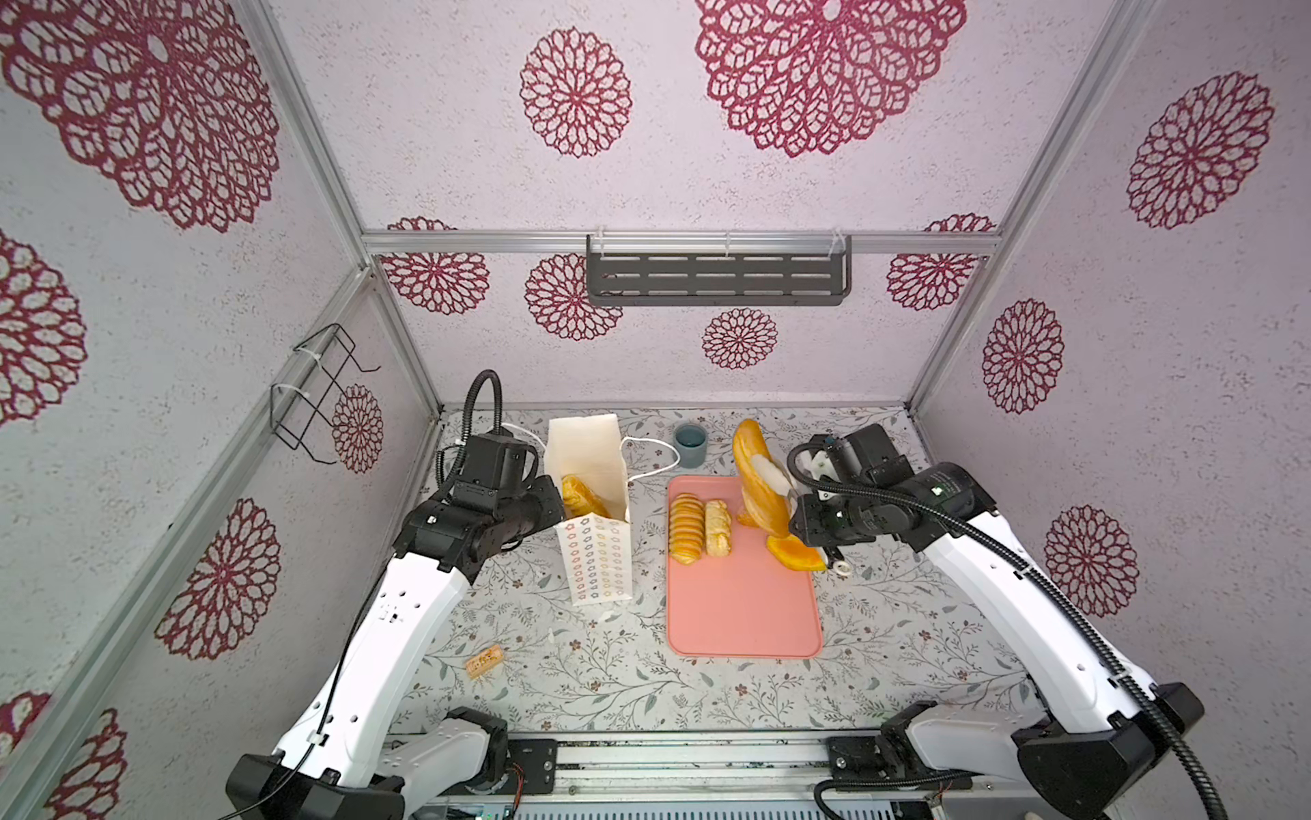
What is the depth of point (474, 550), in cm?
49.0
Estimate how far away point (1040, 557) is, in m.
0.894
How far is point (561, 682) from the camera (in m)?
0.835
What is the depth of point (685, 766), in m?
0.768
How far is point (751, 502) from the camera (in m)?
0.823
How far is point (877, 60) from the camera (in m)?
0.755
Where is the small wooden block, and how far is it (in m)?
(493, 657), 0.846 m
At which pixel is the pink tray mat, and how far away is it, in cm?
(741, 602), 89.7 cm
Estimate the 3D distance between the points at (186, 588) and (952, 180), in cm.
129.0
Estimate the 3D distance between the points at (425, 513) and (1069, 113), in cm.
108.5
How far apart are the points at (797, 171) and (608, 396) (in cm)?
63.5
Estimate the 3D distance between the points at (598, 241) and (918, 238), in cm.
60.3
